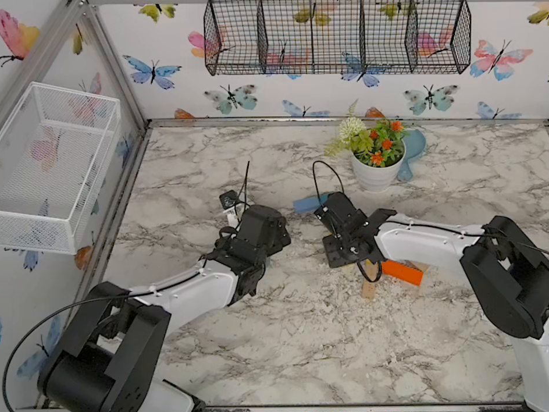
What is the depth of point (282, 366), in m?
0.83
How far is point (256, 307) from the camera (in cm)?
90.5
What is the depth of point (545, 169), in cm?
114.0
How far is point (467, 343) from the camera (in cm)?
86.2
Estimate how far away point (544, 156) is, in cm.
116.8
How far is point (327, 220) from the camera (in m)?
0.79
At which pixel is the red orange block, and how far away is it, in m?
(414, 276), 0.938 m
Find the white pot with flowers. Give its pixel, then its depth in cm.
(378, 148), 99.3 cm
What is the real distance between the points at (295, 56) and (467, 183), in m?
0.55
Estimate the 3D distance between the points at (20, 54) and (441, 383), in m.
0.99
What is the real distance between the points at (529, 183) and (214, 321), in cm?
81.7
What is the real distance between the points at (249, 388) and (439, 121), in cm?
85.2
